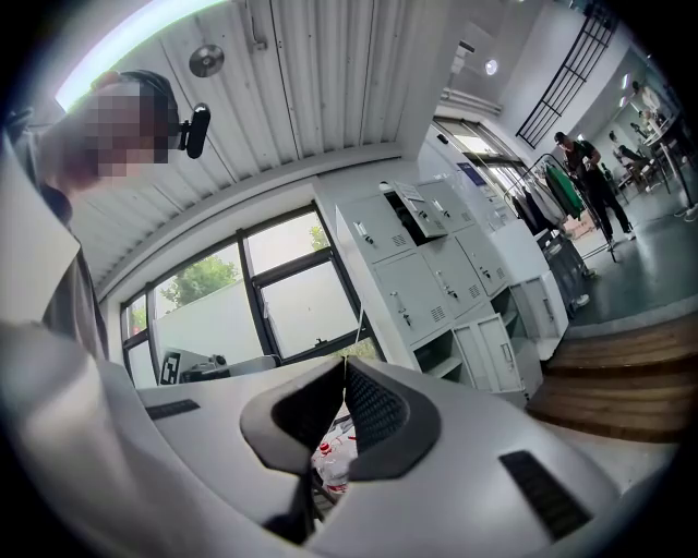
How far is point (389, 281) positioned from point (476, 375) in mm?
701

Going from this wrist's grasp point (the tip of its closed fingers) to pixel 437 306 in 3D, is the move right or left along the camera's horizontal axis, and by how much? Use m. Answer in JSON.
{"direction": "right", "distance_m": 0.472}

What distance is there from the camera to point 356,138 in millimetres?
1585

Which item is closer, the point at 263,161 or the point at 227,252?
the point at 263,161

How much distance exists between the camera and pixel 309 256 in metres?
1.63

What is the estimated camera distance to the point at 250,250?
1.71 m

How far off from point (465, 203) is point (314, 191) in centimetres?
140.0

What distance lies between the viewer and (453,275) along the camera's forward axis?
85.6cm

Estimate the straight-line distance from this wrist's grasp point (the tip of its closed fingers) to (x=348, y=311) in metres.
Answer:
1.43

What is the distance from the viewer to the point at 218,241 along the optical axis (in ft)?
5.48

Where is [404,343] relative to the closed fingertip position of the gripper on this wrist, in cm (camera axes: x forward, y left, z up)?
(63.4, -27.0, -28.3)

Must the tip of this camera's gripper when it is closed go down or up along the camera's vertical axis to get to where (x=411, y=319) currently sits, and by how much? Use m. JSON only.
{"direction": "down", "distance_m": 0.173}

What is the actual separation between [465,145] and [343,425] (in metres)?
4.76

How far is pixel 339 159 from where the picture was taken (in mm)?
1587

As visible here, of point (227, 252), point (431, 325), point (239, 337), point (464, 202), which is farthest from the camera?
point (227, 252)

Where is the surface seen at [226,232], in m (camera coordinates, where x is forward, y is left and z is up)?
(1.624, 1.432, 0.488)

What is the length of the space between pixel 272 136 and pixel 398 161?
1.49 metres

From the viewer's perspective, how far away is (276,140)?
1258mm

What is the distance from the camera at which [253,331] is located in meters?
1.40

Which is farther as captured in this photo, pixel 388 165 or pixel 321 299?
pixel 388 165

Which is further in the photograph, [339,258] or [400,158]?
[400,158]

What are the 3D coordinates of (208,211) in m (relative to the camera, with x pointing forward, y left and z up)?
(1.351, 1.472, 0.656)

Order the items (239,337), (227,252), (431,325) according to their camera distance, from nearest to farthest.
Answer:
(431,325) → (239,337) → (227,252)

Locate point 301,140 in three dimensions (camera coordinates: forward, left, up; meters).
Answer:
(1.371, 0.490, 1.376)

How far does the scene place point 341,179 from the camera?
1671mm

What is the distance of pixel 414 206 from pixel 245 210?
1.64 metres

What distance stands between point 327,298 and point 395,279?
0.84 m
